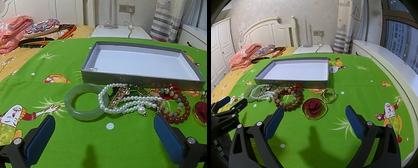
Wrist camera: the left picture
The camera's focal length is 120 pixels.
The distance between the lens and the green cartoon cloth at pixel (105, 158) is 0.142 m.
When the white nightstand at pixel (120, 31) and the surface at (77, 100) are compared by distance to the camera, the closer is the surface at (77, 100).
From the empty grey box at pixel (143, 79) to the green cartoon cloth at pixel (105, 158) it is 0.162 m.
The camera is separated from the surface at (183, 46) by 0.441 m.
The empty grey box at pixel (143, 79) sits 0.230 m from the camera.
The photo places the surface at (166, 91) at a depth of 0.207 m.
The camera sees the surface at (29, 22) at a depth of 1.112 m.
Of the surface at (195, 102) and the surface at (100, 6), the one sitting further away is the surface at (100, 6).
